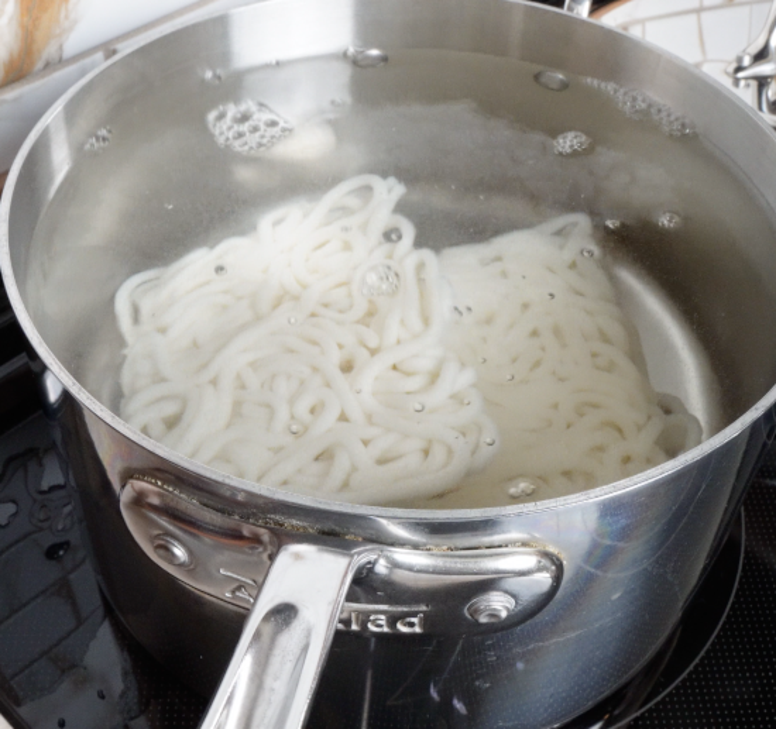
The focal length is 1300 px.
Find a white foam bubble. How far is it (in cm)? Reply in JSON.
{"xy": [247, 126], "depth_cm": 47.7}
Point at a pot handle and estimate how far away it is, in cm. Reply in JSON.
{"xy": [285, 640], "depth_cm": 29.7}
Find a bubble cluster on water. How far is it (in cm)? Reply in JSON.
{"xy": [645, 109], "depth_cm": 45.6}
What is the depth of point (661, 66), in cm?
43.8
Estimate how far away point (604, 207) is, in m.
0.488
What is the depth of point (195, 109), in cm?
46.1
